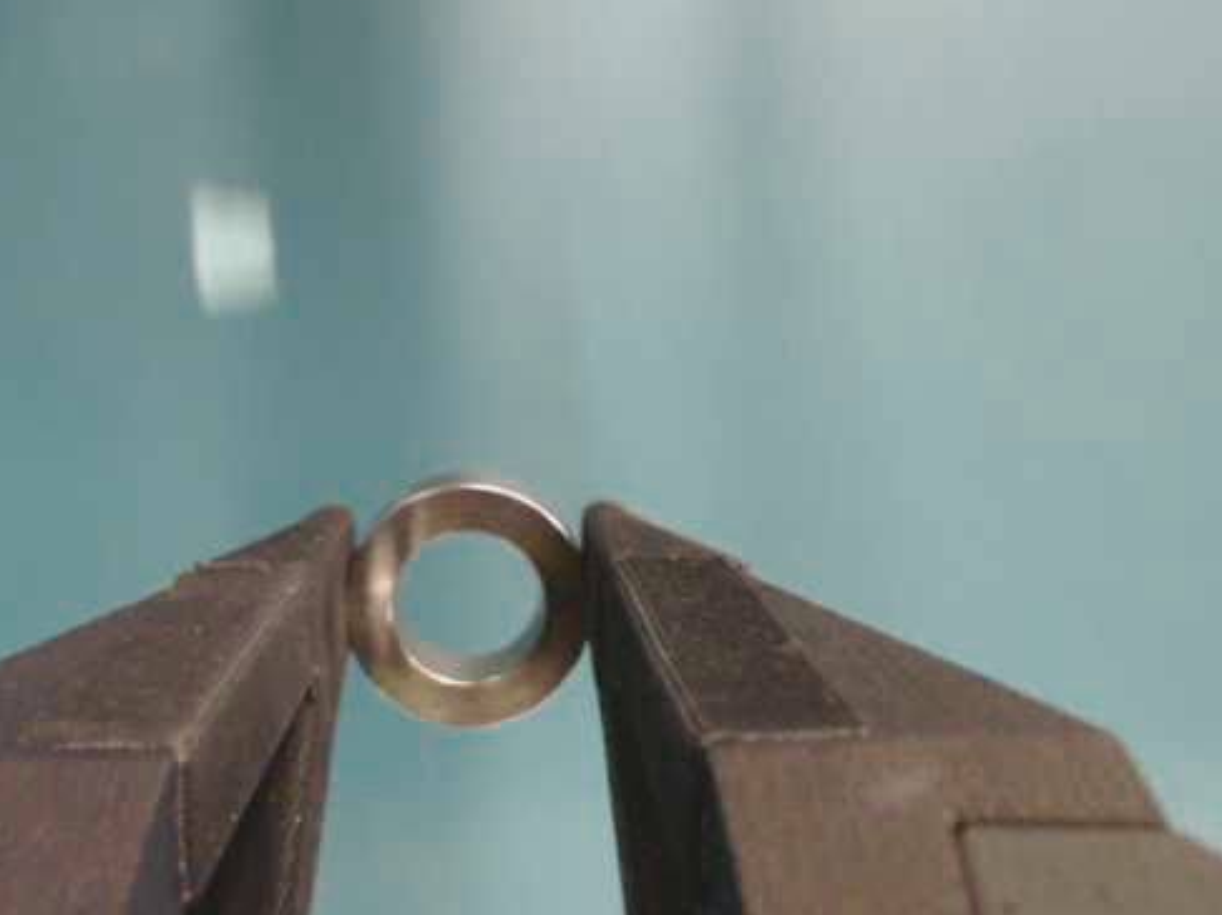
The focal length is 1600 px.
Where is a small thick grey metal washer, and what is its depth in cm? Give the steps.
Location: (448, 687)
Edge pixels: (465, 476), (465, 725)
Span in pixels = 725 - 476 = 249 px
Real span ≈ 2.5 cm
Depth = focal length · real span / span in pixels = 1600 · 2.5 / 249 = 16.1 cm
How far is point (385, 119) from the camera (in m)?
0.250
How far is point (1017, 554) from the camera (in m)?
0.243
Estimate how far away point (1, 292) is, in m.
0.244
